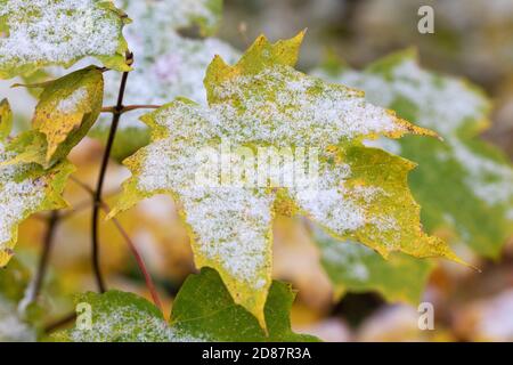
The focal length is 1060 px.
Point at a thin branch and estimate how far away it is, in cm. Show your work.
Location: (103, 179)
Opposite edges: (98, 289), (128, 54)
Span in pixels = √((128 − 98)² + (289 − 54)²) = 237 px
True span ≈ 8.0 cm
Depth = focal length × true span ÷ span in pixels = 1060 × 8.0 ÷ 237 = 35.8 cm
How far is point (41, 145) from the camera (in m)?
0.29
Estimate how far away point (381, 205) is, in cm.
27.6
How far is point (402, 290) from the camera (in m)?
0.42
